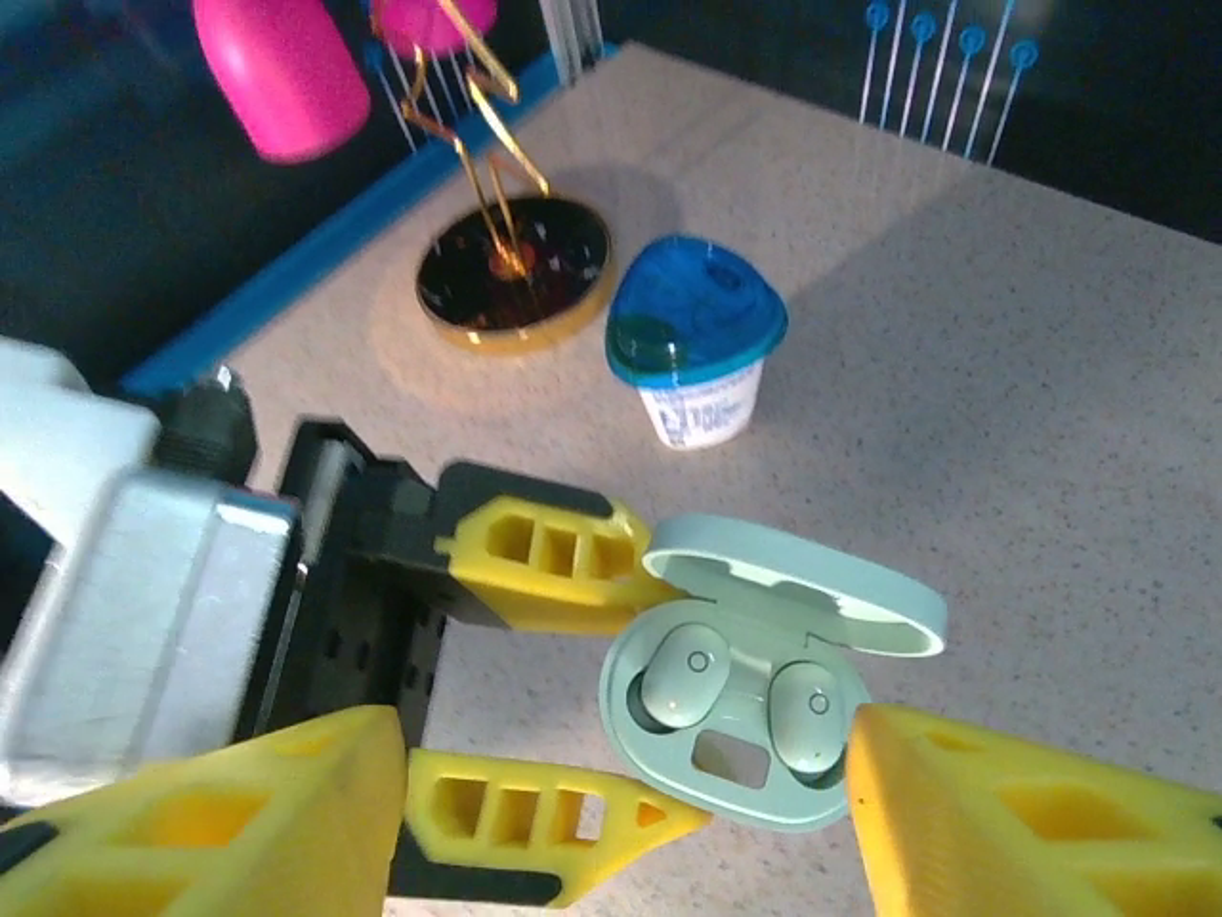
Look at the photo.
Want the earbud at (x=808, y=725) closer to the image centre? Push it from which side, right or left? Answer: Right
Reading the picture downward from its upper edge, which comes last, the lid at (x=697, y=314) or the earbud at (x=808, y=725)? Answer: The earbud
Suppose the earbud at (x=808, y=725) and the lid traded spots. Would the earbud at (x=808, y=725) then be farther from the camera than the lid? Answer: Yes
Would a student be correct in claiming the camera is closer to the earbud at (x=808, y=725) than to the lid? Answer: Yes
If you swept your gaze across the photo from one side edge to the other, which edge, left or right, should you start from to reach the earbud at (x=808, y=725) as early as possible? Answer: Right
